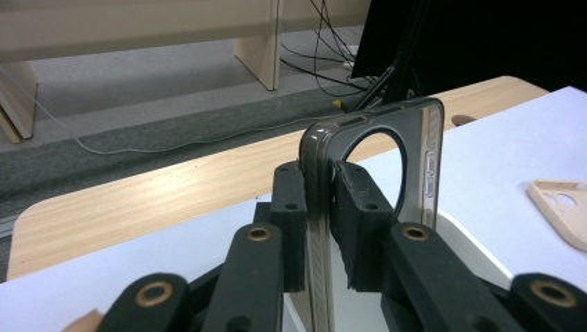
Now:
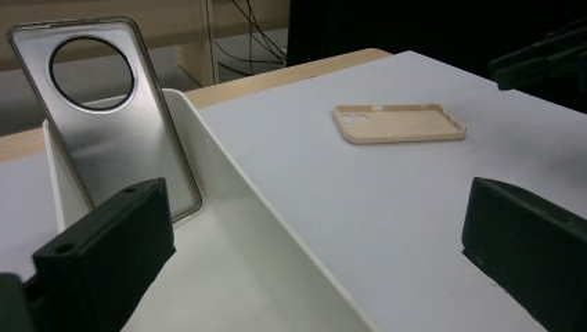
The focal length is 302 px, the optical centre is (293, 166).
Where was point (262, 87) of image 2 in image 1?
hidden
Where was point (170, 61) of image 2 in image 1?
[226, 51]
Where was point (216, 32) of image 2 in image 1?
[284, 26]
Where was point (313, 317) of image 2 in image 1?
out of view
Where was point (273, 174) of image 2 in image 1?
hidden
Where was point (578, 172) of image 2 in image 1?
out of view
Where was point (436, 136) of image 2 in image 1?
out of view
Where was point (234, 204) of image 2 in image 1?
out of view
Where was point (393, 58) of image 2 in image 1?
[554, 98]
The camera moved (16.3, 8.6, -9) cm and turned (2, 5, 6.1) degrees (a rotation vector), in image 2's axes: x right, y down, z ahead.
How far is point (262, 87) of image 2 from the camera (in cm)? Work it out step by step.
Match in image 1: hidden, so can't triangulate
Depth ≈ 51.9 cm
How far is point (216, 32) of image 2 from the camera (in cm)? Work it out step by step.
Match in image 1: (284, 26)
Lens distortion: small
Without the rotation = (284, 26) rotated by (-2, -5, -6.1) degrees = (244, 41)
Shift in x = 244 - 216 = 28 px
Pixels from centre = 244 - 293 = -49 px
Depth = (focal length × move right - pixels from centre × move ahead) / shift = (302 × 16.3 - (-49) × (-9)) / 28 = (4922.6 - 441) / 28 = 4481.6 / 28 = 160.1 cm
